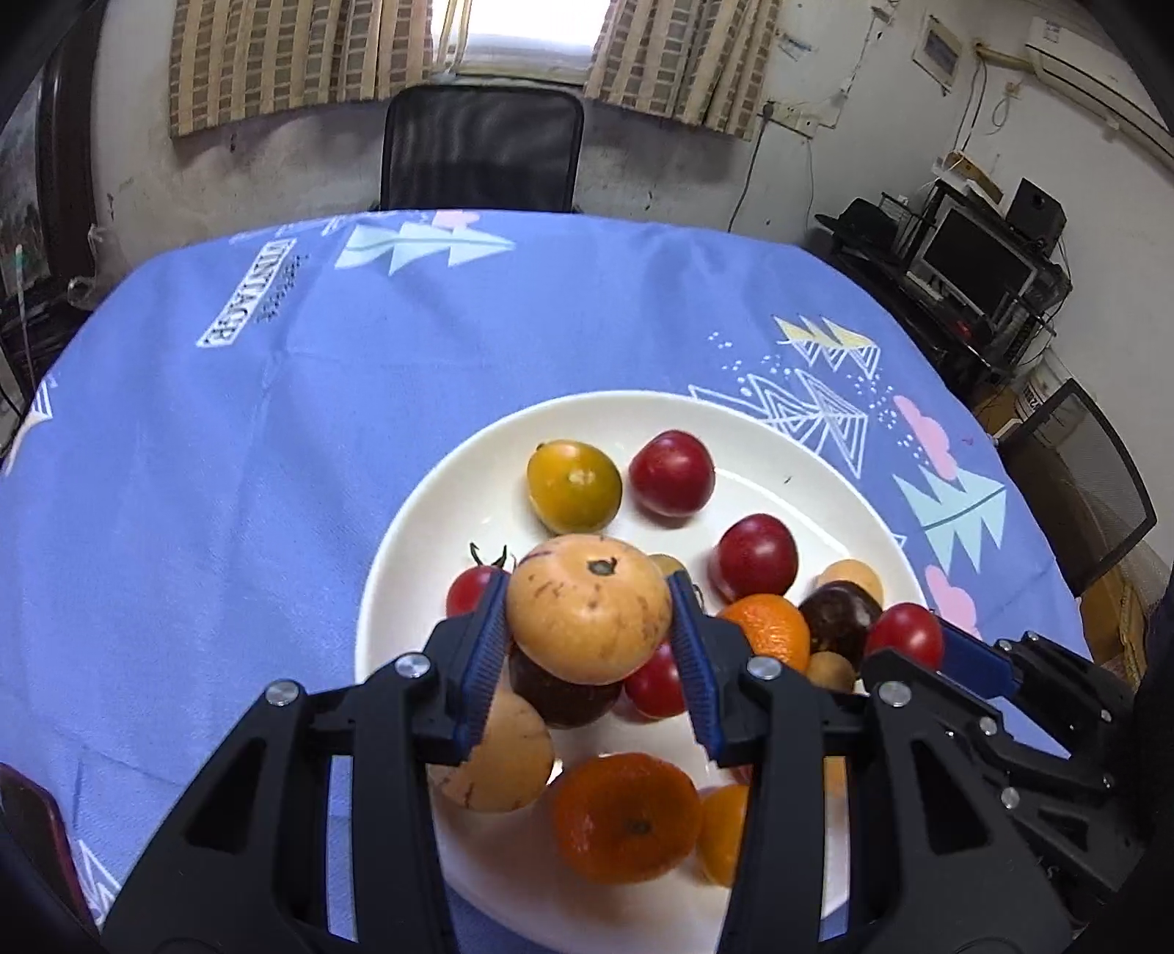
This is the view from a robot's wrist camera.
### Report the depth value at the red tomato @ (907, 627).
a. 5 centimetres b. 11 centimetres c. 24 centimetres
b. 11 centimetres

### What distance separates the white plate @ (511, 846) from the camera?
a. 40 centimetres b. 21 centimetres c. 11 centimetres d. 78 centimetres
c. 11 centimetres

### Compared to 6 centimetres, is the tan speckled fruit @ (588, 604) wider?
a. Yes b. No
b. No

